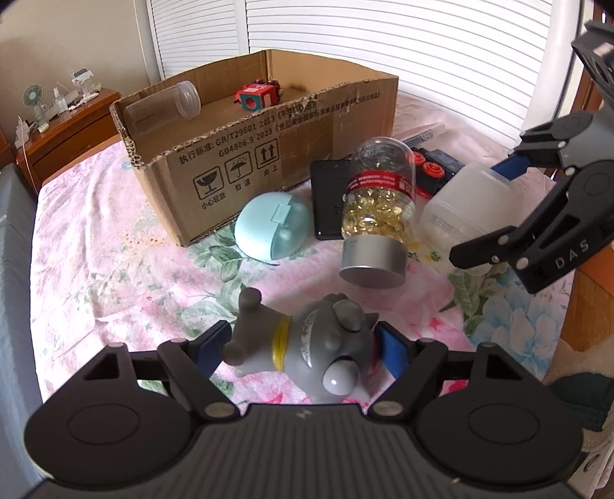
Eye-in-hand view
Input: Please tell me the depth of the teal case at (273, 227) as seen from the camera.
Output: It's about 18.4 cm away.
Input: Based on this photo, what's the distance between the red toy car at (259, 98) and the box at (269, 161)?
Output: Roughly 15.3 cm in a straight line.
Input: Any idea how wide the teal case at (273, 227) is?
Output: Close to 5.0 cm.
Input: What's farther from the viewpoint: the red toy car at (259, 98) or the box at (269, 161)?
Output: My answer is the red toy car.
